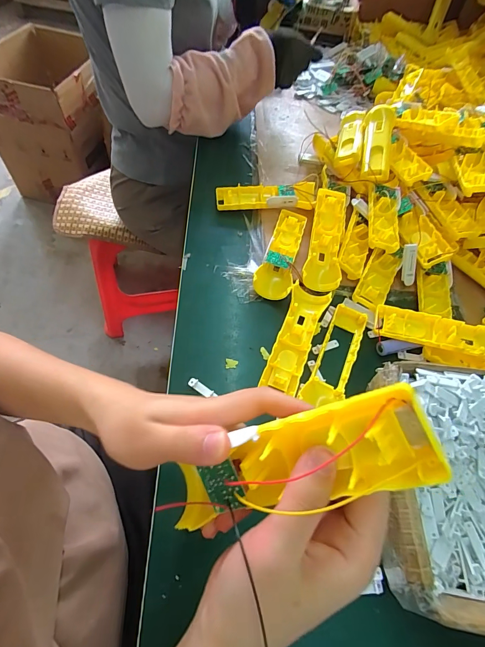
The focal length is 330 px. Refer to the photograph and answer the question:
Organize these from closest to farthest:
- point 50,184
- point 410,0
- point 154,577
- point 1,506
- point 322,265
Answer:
point 1,506, point 154,577, point 322,265, point 410,0, point 50,184

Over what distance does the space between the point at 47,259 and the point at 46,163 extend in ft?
1.281

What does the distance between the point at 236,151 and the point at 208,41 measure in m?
0.199

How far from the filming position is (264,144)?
0.653 meters

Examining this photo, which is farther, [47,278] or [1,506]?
[47,278]

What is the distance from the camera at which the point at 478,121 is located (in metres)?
0.514

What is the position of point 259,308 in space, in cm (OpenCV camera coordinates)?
(2.2, -2.0, 44.5)

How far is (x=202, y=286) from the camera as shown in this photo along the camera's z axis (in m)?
0.455

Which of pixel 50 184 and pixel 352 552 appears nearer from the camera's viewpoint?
pixel 352 552

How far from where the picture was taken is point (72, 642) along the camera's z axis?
28.0 cm

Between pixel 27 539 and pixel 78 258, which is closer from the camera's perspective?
pixel 27 539

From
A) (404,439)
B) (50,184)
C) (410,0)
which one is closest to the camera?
(404,439)

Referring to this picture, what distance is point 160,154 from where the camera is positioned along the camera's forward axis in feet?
2.278

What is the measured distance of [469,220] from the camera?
489mm

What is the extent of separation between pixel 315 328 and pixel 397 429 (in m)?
0.274

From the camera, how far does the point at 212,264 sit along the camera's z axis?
47.7cm

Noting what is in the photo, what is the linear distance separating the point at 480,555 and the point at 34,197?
6.164 feet

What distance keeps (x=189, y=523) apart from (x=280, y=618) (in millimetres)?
81

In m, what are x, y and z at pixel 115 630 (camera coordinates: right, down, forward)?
(-0.121, 0.292, 0.309)

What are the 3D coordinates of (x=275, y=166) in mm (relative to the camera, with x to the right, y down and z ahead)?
(61, -293, 621)

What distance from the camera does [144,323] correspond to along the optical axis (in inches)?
45.61

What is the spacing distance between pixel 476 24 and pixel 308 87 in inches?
24.69

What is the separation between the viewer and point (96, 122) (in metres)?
1.341
